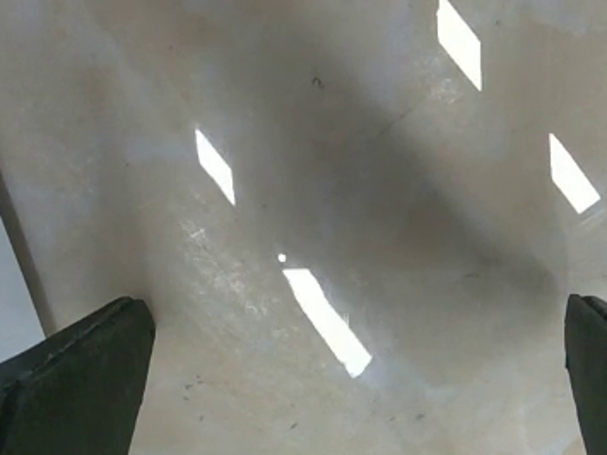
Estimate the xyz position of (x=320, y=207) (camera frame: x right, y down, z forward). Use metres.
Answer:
(0.004, -0.004, 0.146)

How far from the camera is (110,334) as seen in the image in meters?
0.129

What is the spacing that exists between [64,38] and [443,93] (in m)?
0.069

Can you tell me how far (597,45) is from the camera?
13.0 cm

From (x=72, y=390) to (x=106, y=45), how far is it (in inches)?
2.37

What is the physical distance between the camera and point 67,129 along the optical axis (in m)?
0.140

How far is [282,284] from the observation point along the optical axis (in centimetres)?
15.4

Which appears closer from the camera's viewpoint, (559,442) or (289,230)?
(289,230)

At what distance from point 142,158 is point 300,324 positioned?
0.048 meters

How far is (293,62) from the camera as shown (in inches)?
5.25

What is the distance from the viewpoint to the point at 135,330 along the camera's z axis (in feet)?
0.470

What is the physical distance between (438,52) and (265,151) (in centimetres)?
3.7

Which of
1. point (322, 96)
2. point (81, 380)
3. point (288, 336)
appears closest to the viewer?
point (81, 380)

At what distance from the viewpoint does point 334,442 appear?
17.2 cm

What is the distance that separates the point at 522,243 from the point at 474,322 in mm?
21

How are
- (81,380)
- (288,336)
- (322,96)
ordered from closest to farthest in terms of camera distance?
(81,380)
(322,96)
(288,336)

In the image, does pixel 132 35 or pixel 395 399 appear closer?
pixel 132 35

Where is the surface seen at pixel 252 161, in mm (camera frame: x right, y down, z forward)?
(-10, -13, 142)

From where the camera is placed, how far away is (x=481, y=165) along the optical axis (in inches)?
5.56

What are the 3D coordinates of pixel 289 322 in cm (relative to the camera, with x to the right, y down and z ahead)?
(-0.3, 2.0, 15.8)

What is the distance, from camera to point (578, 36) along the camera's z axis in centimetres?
13.0

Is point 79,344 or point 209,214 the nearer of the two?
point 79,344

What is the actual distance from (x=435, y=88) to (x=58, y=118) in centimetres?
7.0
